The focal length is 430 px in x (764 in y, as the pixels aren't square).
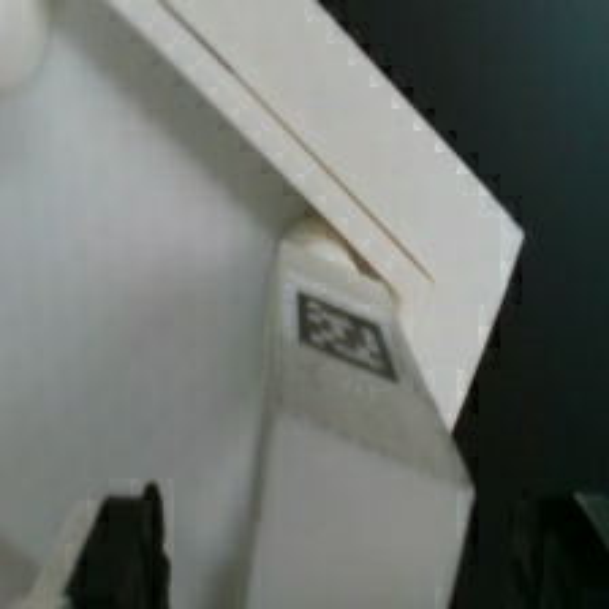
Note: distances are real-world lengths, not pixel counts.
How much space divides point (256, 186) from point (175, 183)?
0.091 feet

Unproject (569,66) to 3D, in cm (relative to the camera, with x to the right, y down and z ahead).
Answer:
(9.2, -4.7, 15.3)

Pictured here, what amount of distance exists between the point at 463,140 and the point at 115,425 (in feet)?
0.457

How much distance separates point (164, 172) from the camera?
0.147 meters

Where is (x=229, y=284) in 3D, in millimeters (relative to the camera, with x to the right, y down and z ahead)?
(-28, -3, 153)

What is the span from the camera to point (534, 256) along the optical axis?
0.531ft

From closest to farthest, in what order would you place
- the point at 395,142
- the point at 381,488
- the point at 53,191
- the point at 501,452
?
the point at 381,488, the point at 395,142, the point at 53,191, the point at 501,452

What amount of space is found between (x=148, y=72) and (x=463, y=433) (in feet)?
0.451

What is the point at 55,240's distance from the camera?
14.8 cm

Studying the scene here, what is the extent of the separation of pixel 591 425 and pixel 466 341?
79 mm

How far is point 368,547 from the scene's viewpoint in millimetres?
63

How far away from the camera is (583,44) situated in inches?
5.98

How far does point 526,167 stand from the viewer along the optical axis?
0.157 m

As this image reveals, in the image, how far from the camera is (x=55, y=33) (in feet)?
0.456

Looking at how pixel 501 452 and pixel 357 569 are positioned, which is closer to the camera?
pixel 357 569

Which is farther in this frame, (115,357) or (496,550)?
(496,550)

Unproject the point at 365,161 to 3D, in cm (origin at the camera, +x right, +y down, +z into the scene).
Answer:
(1.6, -2.2, 12.4)

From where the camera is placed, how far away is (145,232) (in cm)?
14.9

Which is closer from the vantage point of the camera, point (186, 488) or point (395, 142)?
point (395, 142)

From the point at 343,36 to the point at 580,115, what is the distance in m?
0.096

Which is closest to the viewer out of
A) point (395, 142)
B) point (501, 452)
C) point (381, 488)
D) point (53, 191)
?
point (381, 488)

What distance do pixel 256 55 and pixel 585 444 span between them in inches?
6.13

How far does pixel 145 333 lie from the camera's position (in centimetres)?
15.4
